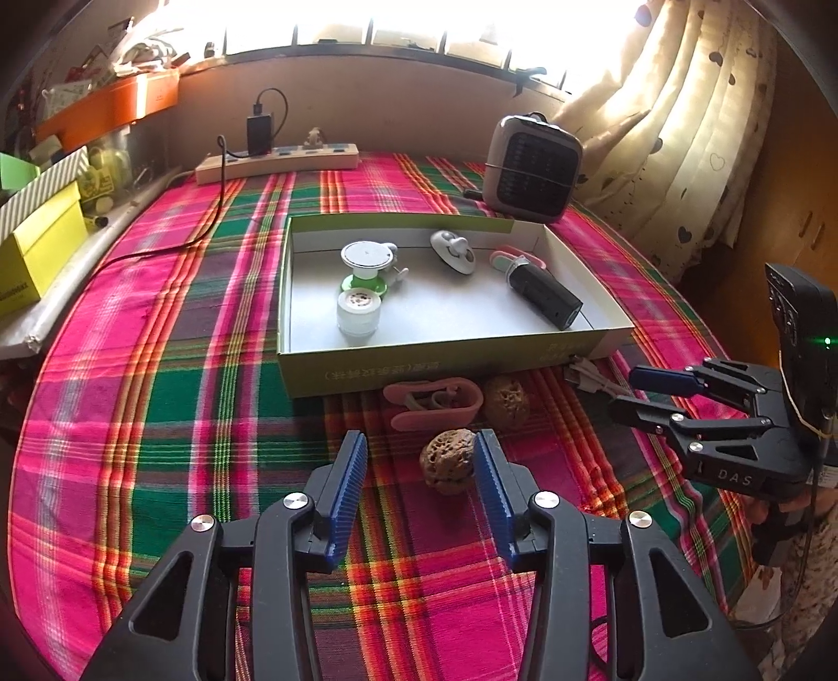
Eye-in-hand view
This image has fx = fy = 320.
Is the right half of the image free of the power strip?
=> yes
With the gripper at the image centre, which of its sides is less likely to bump the power strip, right or left?
=> right
